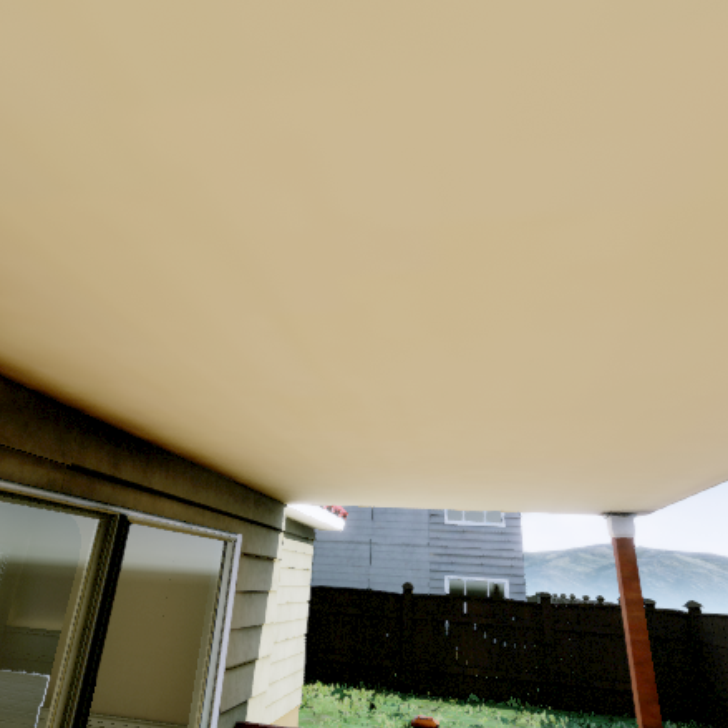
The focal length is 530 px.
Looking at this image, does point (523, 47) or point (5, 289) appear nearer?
point (523, 47)

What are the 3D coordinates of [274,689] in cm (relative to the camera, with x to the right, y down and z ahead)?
(-129, 461, 780)

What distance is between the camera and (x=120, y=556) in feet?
8.73

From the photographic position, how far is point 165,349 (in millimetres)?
1640

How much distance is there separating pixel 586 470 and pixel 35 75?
9.75 ft

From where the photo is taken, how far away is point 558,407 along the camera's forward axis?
1.98m

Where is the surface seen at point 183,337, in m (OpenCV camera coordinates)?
(-0.54, -0.08, 1.55)

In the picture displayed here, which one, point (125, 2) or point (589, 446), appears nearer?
point (125, 2)

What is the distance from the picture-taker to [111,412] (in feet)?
7.75

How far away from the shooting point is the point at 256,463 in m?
3.30

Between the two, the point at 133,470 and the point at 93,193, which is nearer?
the point at 93,193

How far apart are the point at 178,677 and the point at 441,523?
1487 centimetres

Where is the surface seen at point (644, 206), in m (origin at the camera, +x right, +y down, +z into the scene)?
(0.49, -0.28, 0.93)

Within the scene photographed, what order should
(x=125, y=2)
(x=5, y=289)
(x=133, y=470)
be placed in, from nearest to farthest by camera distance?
(x=125, y=2), (x=5, y=289), (x=133, y=470)

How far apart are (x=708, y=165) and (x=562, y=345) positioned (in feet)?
2.30

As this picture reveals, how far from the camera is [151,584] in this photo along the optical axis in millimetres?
4972

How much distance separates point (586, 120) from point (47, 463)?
2308 mm

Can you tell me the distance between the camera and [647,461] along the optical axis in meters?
2.71

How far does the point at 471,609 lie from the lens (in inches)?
503

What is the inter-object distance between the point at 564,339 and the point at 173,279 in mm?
1020

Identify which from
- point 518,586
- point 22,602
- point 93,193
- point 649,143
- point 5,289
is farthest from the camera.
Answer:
point 518,586

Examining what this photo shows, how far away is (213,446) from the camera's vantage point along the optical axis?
2.92 metres

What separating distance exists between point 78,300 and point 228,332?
0.39 metres
